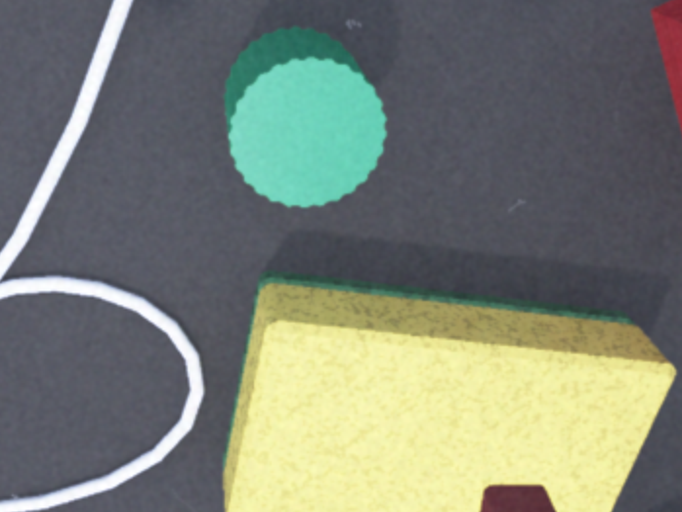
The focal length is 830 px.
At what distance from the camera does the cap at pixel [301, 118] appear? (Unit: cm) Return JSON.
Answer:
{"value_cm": 17.6}
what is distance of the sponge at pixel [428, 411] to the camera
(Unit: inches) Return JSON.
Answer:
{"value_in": 8.6}
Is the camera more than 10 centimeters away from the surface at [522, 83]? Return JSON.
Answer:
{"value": true}
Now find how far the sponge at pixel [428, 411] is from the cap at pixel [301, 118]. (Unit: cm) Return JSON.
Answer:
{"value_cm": 8.6}
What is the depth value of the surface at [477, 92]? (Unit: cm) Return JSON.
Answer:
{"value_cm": 21.0}
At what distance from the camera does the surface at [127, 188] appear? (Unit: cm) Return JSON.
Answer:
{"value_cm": 20.6}
